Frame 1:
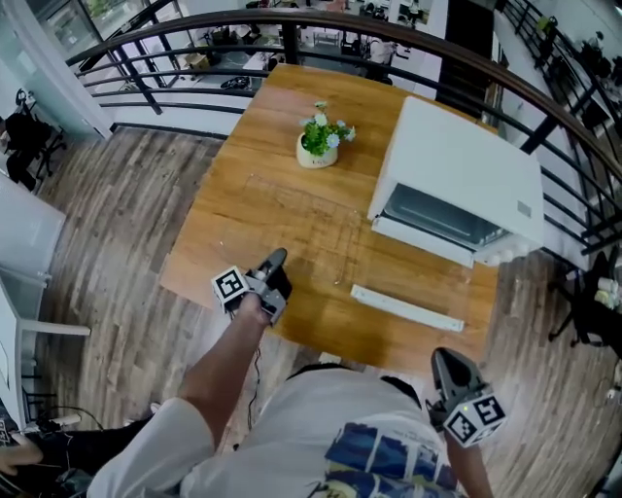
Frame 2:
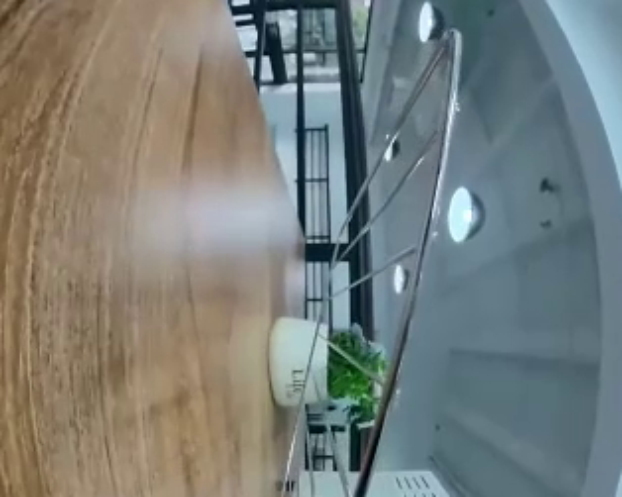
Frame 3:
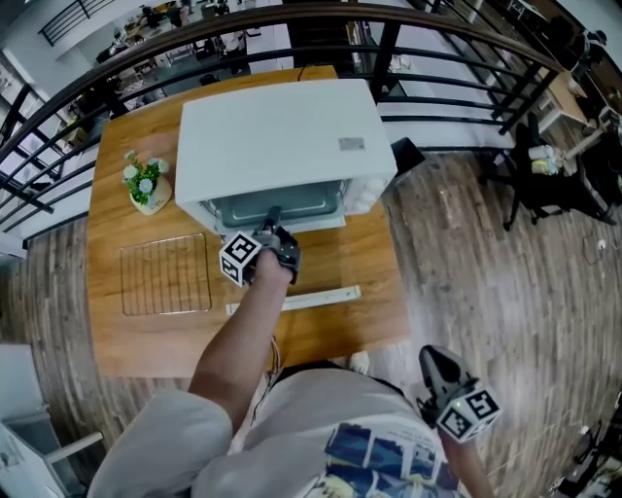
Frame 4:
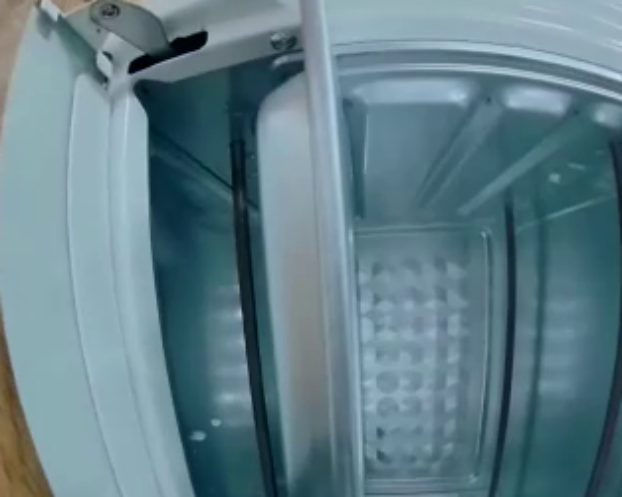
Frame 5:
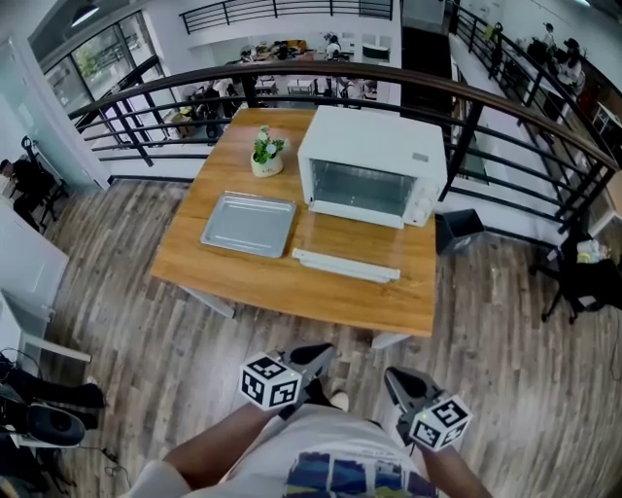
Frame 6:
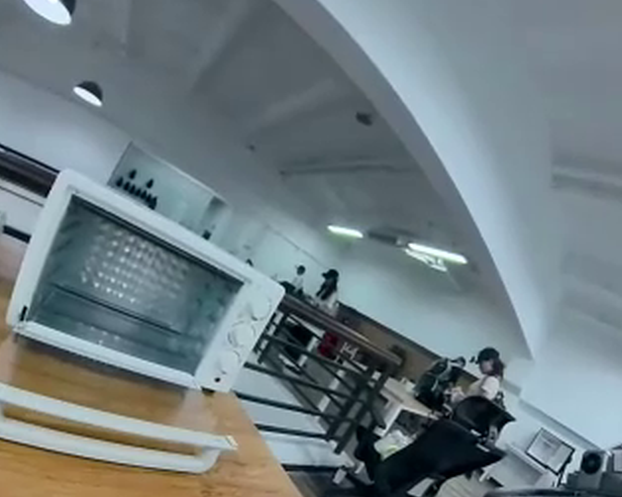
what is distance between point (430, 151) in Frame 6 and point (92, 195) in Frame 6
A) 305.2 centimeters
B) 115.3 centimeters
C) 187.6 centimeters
C
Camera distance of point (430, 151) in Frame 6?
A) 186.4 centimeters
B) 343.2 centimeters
A
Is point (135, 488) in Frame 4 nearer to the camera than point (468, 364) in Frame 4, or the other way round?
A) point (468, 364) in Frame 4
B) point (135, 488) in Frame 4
B
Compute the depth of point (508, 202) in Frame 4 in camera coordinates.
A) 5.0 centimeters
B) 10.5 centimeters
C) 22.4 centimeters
C
